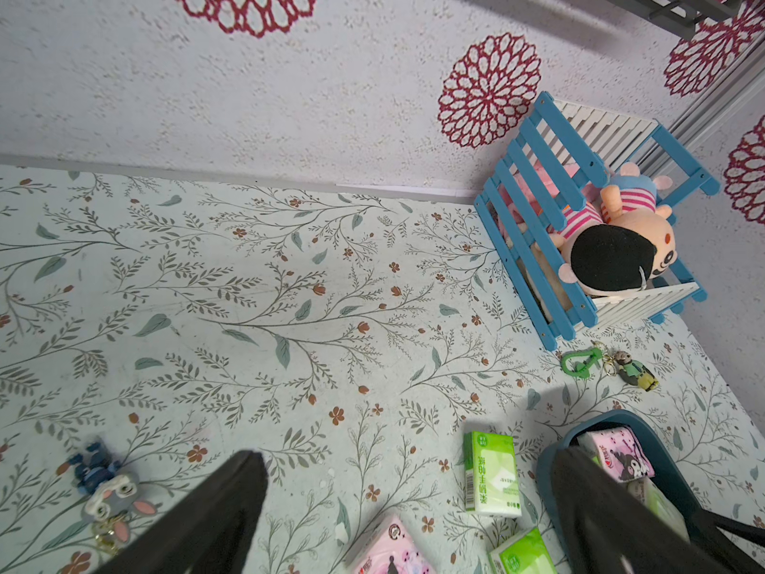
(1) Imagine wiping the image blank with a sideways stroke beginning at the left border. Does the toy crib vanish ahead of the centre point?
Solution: no
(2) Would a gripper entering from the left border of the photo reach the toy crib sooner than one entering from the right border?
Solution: no
